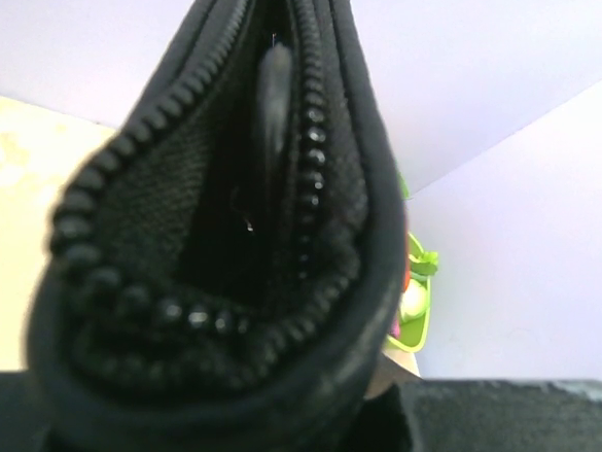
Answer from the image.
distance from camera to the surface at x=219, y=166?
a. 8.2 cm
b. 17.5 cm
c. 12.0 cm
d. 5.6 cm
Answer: a
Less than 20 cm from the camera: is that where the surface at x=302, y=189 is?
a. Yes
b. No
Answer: a
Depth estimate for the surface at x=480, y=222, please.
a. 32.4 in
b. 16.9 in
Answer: a
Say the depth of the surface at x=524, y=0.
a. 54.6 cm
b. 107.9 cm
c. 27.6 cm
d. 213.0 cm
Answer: a
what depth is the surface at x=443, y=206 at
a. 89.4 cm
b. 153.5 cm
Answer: a
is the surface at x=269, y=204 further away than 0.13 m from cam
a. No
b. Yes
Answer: a
